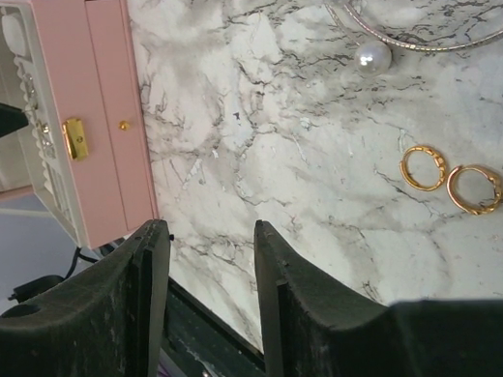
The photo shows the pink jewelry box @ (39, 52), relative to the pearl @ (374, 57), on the left.
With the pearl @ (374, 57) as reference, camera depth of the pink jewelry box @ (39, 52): farther.
